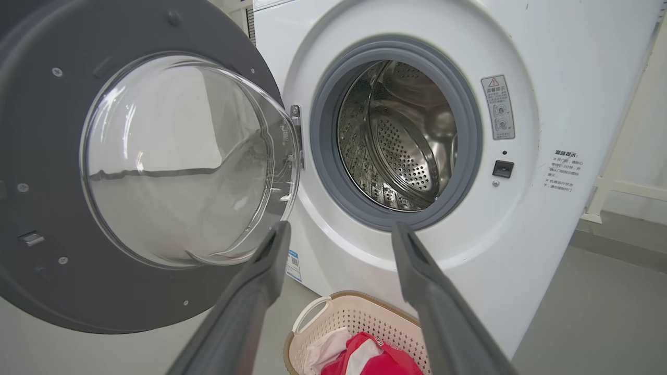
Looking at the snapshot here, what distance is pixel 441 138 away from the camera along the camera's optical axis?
2.324 feet

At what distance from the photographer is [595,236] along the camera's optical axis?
86.8 centimetres

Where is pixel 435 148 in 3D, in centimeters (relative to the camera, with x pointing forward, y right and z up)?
(72.8, 30.1, 10.8)

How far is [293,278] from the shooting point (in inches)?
30.92

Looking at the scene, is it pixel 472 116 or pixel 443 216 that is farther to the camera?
pixel 443 216

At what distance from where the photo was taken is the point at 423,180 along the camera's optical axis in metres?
0.775

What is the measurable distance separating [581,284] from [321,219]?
0.817 meters

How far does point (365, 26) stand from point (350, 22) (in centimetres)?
2.9

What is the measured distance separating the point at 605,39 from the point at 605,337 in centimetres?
72.6

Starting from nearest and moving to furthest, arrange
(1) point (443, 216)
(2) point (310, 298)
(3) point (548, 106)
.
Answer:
(3) point (548, 106) < (1) point (443, 216) < (2) point (310, 298)

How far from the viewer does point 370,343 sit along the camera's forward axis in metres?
0.485

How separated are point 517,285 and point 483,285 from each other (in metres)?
0.045

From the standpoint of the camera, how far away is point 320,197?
59.8 centimetres

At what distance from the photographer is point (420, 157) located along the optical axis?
2.527 feet

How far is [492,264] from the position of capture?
0.372 m

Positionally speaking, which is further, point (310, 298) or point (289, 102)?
point (310, 298)

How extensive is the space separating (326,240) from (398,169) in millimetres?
357

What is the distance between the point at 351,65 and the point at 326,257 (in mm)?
425

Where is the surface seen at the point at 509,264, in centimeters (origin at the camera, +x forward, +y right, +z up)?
(35.7, 25.5, -11.2)

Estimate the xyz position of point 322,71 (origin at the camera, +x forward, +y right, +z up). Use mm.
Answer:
(478, -14, 214)

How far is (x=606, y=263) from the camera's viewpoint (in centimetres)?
81.1

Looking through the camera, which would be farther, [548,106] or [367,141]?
[367,141]

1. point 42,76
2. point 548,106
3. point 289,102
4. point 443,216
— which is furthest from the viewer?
point 289,102
